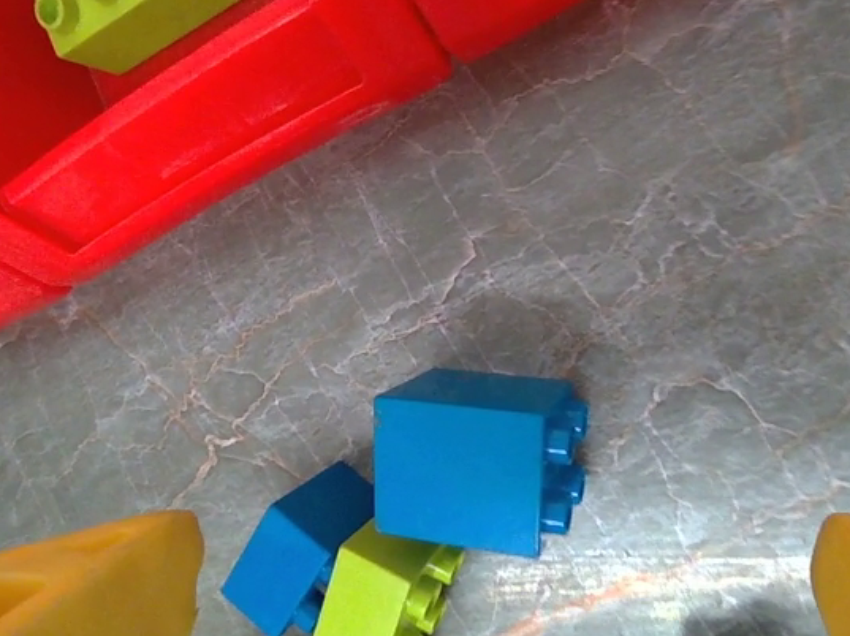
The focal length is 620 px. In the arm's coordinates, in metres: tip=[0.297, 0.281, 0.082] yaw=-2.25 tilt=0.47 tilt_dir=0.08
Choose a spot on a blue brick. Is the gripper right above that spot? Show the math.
Blue brick: pixel (470, 459)
Going straight down, the gripper lands at: (571, 458)
Error right in the picture ≈ -0.020 m
Error up in the picture ≈ -0.001 m
Picture right, in the arm's axes = (cos(yaw), sin(yaw)) = (cos(-2.25), sin(-2.25)) = (-0.628, -0.778)
Picture up, in the arm's axes = (-sin(yaw), cos(yaw)) = (0.778, -0.628)
Move = error right × picture right + error up × picture up = -0.020 × (-0.628, -0.778) + (-0.001) × (0.778, -0.628) = (0.012, 0.016) m
Goal = tip + move = (0.297, 0.281) + (0.012, 0.016) = (0.309, 0.297) m
Distance to move = √(0.012² + 0.016²) = 0.02000 m
Lined up (within 0.02 m)? 0.02000 ≥ 0.02, so no
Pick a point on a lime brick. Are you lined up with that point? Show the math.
Lime brick: pixel (368, 617)
Going straight down, the gripper lands at: (571, 458)
Error right in the picture ≈ -0.046 m
Error up in the picture ≈ -0.042 m
Picture right, in the arm's axes = (cos(yaw), sin(yaw)) = (cos(-2.25), sin(-2.25)) = (-0.628, -0.778)
Picture up, in the arm's axes = (-sin(yaw), cos(yaw)) = (0.778, -0.628)
Move = error right × picture right + error up × picture up = -0.046 × (-0.628, -0.778) + (-0.042) × (0.778, -0.628) = (-0.004, 0.062) m
Goal = tip + move = (0.297, 0.281) + (-0.004, 0.062) = (0.293, 0.343) m
Distance to move = √((-0.004)² + 0.062²) = 0.062 m
Lined up (within 0.02 m)? 0.062 ≥ 0.02, so no
